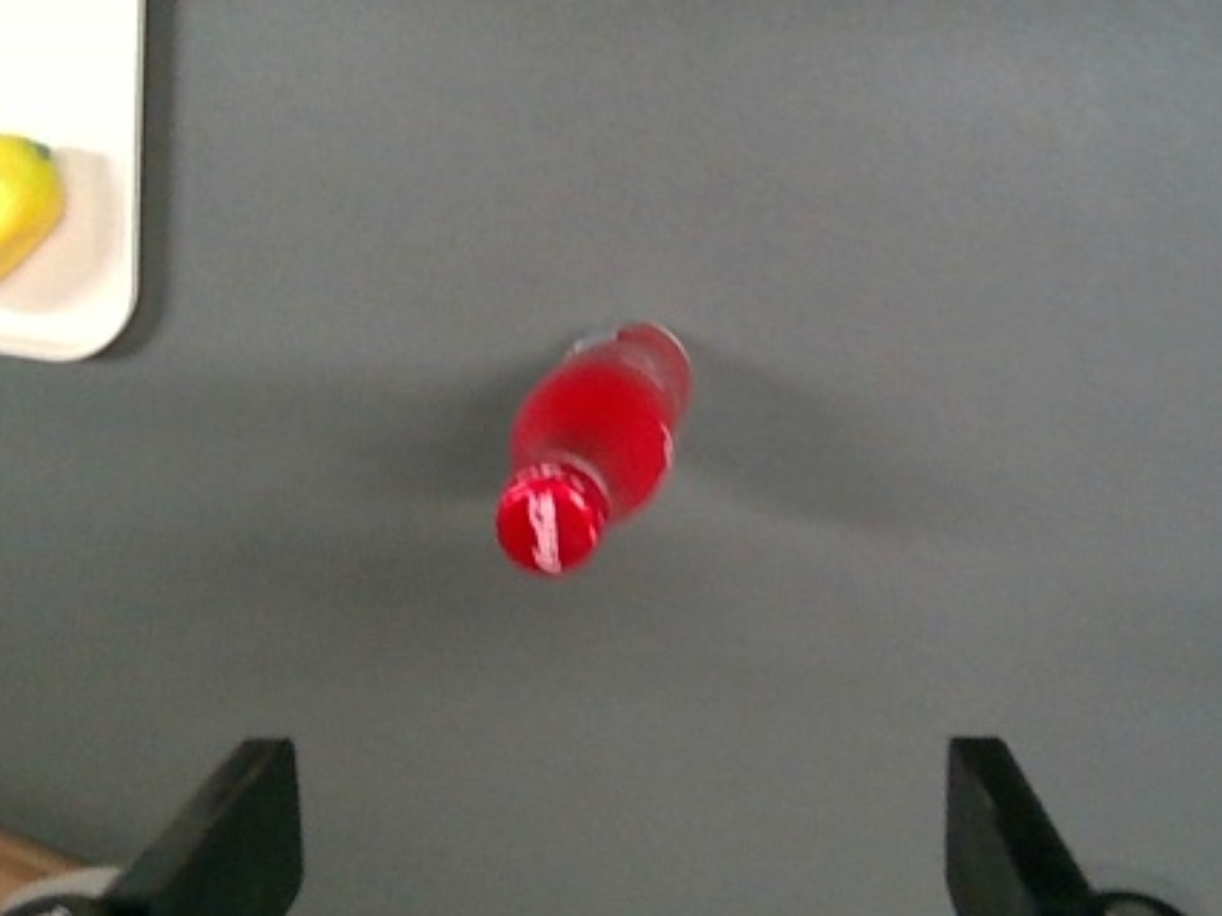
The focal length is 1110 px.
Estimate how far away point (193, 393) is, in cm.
46.3
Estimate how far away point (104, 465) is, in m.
0.470
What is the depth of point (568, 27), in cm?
42.9
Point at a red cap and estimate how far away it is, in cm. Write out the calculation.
Location: (556, 508)
Endpoints: (499, 519), (608, 519)
Apparent span = 608 − 499 = 109 px
Real span ≈ 2.7 cm
Depth = focal length × real span / apparent span = 1110 × 2.7 / 109 = 27.5 cm
